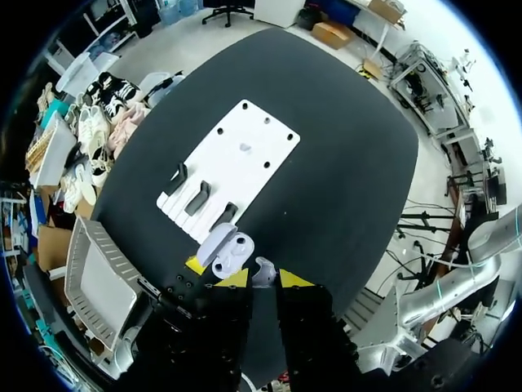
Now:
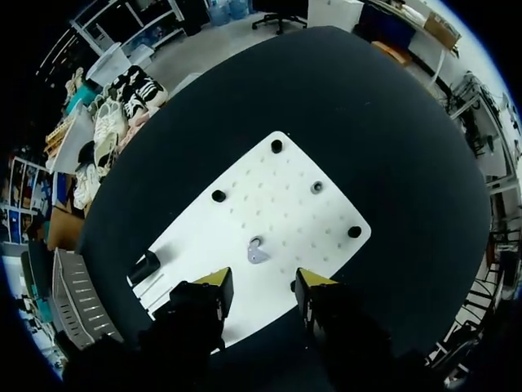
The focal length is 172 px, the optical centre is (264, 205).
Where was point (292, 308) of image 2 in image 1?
[269, 181]
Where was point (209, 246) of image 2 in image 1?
[218, 156]
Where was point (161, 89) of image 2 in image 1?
[137, 88]
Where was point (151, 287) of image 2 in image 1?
[179, 198]
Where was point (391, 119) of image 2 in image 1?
[308, 84]
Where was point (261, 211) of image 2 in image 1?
[243, 134]
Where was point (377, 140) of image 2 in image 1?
[298, 97]
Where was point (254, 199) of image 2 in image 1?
[238, 130]
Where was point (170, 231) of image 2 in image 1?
[192, 156]
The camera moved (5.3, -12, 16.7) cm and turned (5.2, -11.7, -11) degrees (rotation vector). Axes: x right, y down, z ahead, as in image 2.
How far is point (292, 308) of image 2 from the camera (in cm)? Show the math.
In image 1: (269, 181)
Lens distortion: too large to triangulate
Depth by eye: about 16.3 cm
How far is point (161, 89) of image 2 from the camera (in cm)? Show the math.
In image 1: (137, 88)
Lens distortion: too large to triangulate
Depth by eye: about 48.9 cm
